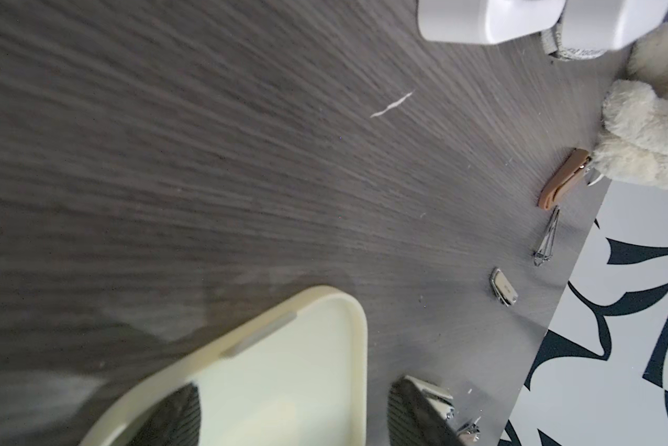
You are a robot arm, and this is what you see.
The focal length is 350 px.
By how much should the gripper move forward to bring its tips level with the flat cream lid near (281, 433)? 0.5 inches in the pointing direction.
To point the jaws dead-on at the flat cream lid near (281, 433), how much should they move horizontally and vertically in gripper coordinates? The gripper should go 0.1 inches left and 1.4 inches down.
